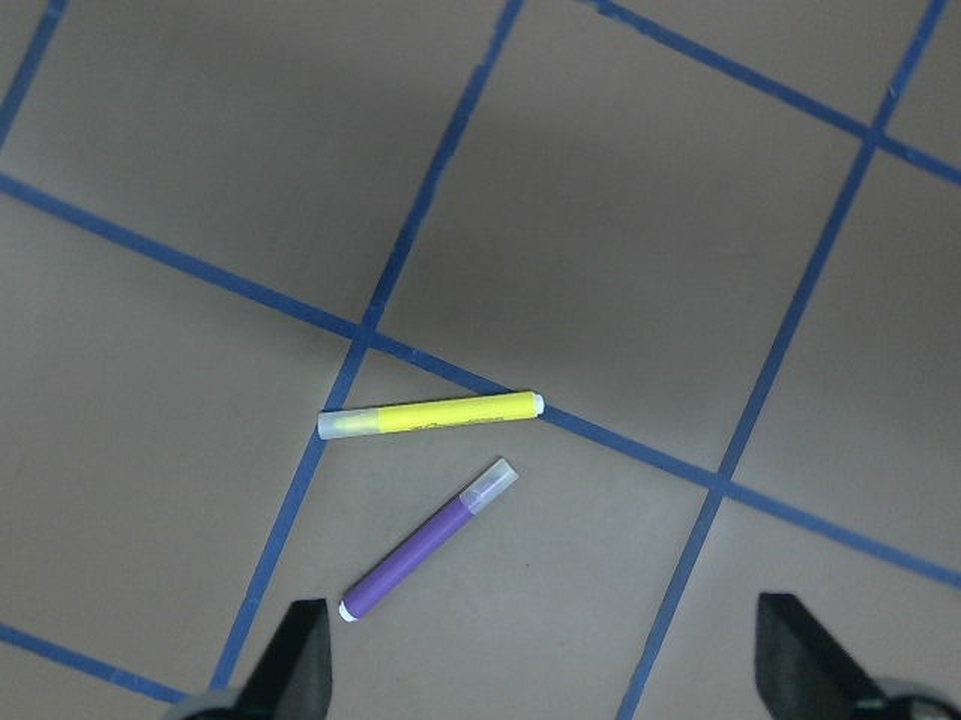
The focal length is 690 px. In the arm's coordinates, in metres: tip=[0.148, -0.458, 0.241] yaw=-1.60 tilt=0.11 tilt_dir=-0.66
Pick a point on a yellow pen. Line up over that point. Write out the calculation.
Yellow pen: pixel (515, 405)
Spot straight below the gripper: (478, 457)
Error right in the picture ~ 0.021 m
Error up in the picture ~ 0.030 m
Picture right, in the arm's axes = (cos(yaw), sin(yaw)) = (cos(-1.60), sin(-1.60)) = (-0.029, -1.000)
Picture up, in the arm's axes = (-sin(yaw), cos(yaw)) = (1.000, -0.029)
Move = error right * picture right + error up * picture up = 0.021 * (-0.029, -1.000) + 0.030 * (1.000, -0.029) = (0.029, -0.022) m
Goal = tip + move = (0.148, -0.458) + (0.029, -0.022) = (0.177, -0.480) m
Length of the move = sqrt(0.029**2 + (-0.022)**2) = 0.036 m
Lined up before moving (within 0.02 m)? 0.036 >= 0.02, so no
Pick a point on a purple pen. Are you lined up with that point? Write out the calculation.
Purple pen: pixel (499, 476)
Spot straight below the gripper: (478, 457)
Error right in the picture ~ 0.011 m
Error up in the picture ~ -0.011 m
Picture right, in the arm's axes = (cos(yaw), sin(yaw)) = (cos(-1.60), sin(-1.60)) = (-0.029, -1.000)
Picture up, in the arm's axes = (-sin(yaw), cos(yaw)) = (1.000, -0.029)
Move = error right * picture right + error up * picture up = 0.011 * (-0.029, -1.000) + (-0.011) * (1.000, -0.029) = (-0.011, -0.011) m
Goal = tip + move = (0.148, -0.458) + (-0.011, -0.011) = (0.137, -0.469) m
Length of the move = sqrt((-0.011)**2 + (-0.011)**2) = 0.016 m
Lined up (within 0.02 m)? 0.016 < 0.02, so yes
